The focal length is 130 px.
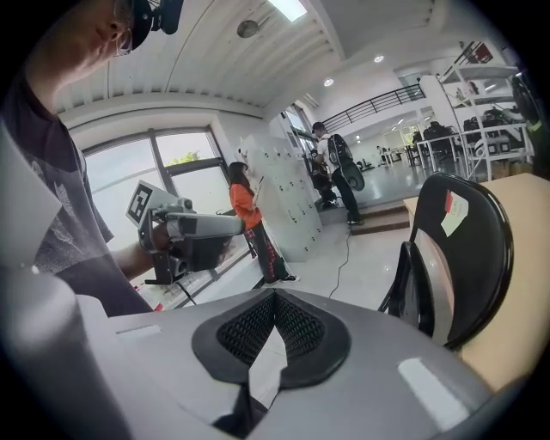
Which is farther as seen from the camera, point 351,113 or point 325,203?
point 351,113

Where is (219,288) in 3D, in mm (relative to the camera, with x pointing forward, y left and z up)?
(1291, 618, -711)

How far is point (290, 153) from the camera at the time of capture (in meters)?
1.946

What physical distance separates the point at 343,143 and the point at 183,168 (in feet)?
7.171

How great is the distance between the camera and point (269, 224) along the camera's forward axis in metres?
1.826

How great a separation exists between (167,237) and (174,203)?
60 millimetres

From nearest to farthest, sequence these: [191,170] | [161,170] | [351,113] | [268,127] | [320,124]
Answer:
[161,170]
[191,170]
[320,124]
[268,127]
[351,113]

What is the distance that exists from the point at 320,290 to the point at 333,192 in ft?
7.145

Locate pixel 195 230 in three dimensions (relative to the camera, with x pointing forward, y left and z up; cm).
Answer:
(15.4, 10.4, -0.9)

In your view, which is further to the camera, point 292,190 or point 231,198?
point 292,190

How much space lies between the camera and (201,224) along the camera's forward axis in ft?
0.508

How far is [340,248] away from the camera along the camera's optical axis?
1.692 meters

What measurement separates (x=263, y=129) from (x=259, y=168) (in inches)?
55.25

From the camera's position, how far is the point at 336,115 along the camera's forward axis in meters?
5.227

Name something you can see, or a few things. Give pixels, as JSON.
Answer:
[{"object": "chair", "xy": [460, 259]}]

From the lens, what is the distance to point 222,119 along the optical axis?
1571mm

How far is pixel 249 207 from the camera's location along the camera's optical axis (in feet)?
4.335

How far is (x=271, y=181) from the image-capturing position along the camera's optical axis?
1.518 meters
